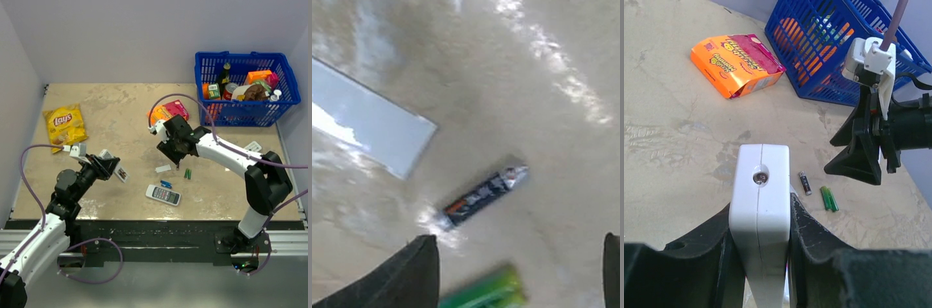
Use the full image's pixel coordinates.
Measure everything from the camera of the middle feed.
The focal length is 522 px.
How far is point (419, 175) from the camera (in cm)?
21.5
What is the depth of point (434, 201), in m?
0.22
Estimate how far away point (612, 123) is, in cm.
22.4
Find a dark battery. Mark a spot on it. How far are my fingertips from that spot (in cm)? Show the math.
Where the fingertips would meet: at (519, 243), depth ≈ 14.9 cm
Dark battery: at (483, 197), depth ≈ 22.0 cm
Ahead = object depth - fingertip depth = 22.0 - 14.9 = 7.1 cm
Right of the fingertips ≈ -1.6 cm
Down from the fingertips ≈ -1.1 cm
Total distance = √(ahead² + right² + down²) = √(7.1² + (-1.6)² + (-1.1)²) = 7.4 cm
